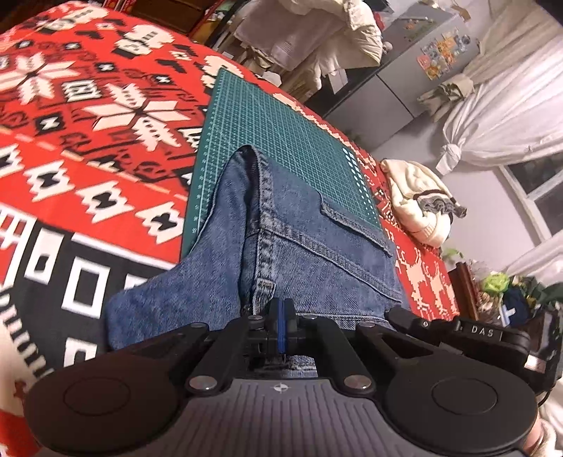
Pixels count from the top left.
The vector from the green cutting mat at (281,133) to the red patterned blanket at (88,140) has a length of 23.2 cm.
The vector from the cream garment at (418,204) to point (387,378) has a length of 46.9 cm.
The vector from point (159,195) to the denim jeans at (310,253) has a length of 11.3 cm.
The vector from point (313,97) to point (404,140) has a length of 72.5 cm.
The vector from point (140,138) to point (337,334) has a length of 18.9 cm.
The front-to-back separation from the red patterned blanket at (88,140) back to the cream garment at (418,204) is 31.5 cm.
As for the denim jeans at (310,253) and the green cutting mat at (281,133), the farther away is the green cutting mat.
